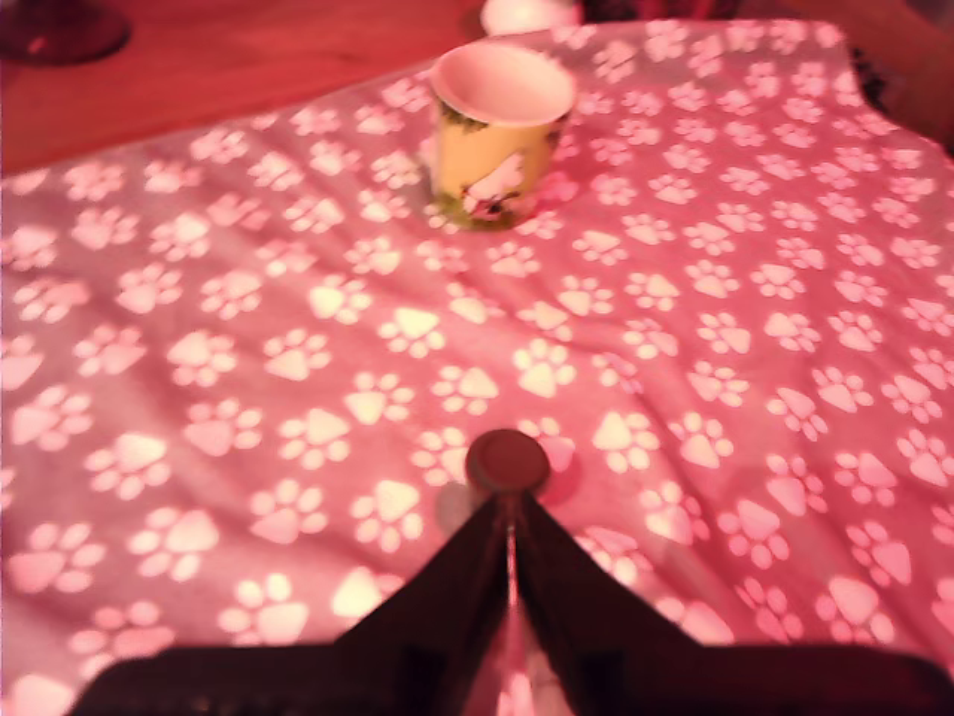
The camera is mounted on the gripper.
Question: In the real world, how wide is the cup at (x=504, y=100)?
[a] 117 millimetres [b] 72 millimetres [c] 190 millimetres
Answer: [b] 72 millimetres

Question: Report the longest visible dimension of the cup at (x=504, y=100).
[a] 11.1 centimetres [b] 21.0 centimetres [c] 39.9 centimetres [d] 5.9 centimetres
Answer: [a] 11.1 centimetres

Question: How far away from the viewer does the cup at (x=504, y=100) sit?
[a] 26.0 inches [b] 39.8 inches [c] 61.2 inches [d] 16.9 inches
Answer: [d] 16.9 inches

